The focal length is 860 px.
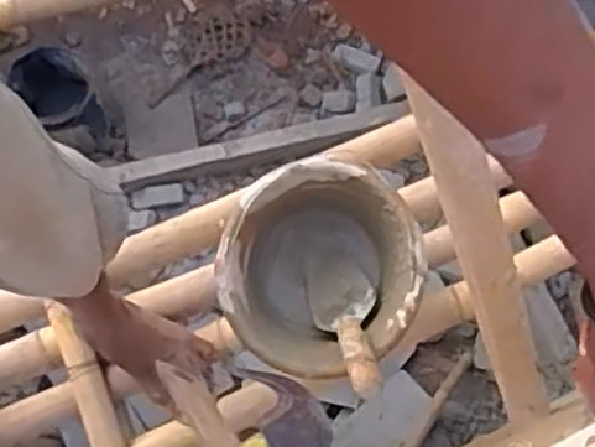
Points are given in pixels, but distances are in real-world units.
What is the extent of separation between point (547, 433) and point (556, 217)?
1.851 feet

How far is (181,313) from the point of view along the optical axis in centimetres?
128.0

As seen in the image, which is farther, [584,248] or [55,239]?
[55,239]

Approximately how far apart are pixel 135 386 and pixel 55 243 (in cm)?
58.2

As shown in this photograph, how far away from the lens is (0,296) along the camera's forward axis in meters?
1.276

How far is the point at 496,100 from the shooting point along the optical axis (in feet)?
1.160

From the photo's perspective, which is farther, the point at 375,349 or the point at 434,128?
the point at 375,349

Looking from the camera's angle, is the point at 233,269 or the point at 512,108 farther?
the point at 233,269

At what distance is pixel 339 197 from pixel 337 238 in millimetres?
86

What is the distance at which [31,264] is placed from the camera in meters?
0.730

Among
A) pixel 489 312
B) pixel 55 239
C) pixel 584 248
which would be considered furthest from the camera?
pixel 489 312

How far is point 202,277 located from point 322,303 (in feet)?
0.631

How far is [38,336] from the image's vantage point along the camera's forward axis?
4.163ft

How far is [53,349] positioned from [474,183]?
2.376 feet

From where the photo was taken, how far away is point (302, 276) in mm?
1228

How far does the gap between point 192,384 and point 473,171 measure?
1.204 ft

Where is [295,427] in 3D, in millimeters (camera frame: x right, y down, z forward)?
(-1, 121, 513)

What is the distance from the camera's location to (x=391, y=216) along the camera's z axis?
1109 mm

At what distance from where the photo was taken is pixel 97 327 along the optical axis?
114.9 centimetres

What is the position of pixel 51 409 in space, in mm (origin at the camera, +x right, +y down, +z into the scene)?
(-344, 261, 1246)

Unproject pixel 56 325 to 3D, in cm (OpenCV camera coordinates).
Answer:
(-33.7, 14.3, 124.9)

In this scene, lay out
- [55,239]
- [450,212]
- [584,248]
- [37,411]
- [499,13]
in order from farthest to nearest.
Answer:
[37,411]
[450,212]
[55,239]
[584,248]
[499,13]

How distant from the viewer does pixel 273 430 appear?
51.1cm
